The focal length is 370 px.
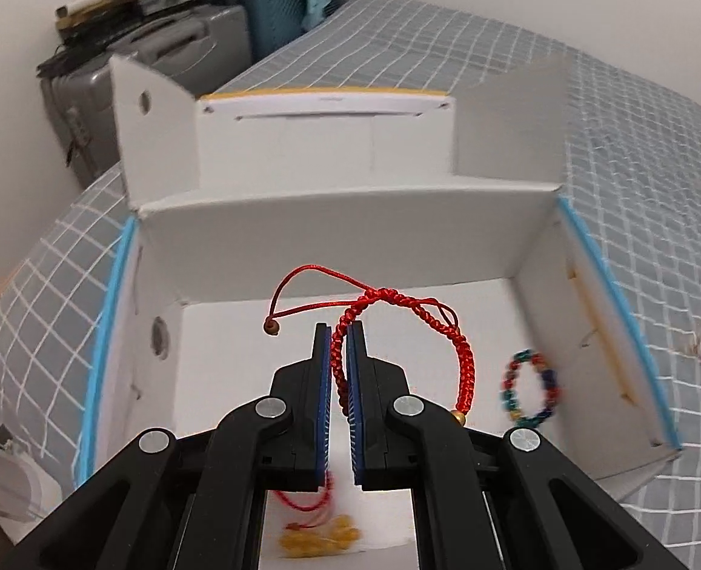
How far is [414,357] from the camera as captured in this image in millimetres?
308

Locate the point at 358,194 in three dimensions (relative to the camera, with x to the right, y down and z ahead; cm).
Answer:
(0.5, -6.1, 24.5)

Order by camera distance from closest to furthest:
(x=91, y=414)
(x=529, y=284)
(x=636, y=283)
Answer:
(x=91, y=414)
(x=529, y=284)
(x=636, y=283)

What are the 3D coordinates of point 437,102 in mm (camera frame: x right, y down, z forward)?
(119, -241, 446)

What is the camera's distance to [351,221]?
0.866 ft

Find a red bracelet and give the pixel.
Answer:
[403,335]

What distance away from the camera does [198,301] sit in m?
0.319

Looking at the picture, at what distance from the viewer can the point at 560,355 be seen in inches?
11.15

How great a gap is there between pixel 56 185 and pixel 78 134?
23.0 centimetres

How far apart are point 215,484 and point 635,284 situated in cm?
48.9

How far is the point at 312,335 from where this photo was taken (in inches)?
12.41

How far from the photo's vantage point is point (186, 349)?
296mm

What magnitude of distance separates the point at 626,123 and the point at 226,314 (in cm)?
92.7

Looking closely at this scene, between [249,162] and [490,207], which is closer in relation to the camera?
[490,207]

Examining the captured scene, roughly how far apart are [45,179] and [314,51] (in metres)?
0.697

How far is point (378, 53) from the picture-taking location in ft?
2.454

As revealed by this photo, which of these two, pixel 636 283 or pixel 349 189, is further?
pixel 636 283

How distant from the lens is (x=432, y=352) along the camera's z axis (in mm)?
311
